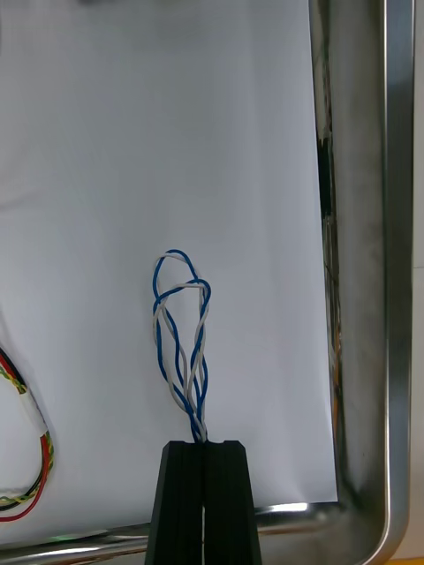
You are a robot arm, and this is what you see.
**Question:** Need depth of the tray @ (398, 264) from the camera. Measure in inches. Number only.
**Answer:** 5.0

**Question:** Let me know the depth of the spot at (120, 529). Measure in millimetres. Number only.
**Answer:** 182

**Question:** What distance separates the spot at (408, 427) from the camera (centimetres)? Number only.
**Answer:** 14.4

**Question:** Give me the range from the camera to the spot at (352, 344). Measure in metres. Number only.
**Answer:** 0.153

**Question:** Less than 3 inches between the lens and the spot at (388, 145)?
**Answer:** no

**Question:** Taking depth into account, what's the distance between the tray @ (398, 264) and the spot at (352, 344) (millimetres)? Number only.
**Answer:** 43

